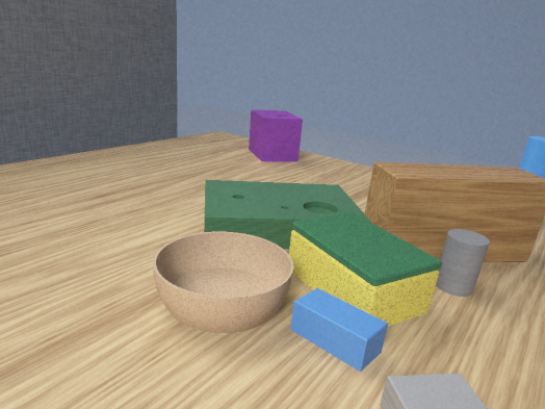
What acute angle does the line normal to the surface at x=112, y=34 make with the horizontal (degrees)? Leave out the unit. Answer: 0
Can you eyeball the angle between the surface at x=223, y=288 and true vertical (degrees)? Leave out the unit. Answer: 90
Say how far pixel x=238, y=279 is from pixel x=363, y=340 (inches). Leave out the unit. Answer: 4
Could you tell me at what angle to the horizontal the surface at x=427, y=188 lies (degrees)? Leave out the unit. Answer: 90
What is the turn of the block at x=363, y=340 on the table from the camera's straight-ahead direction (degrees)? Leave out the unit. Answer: 50
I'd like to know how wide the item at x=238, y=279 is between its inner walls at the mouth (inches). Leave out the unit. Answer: 3
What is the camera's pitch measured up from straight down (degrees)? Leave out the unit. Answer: 70
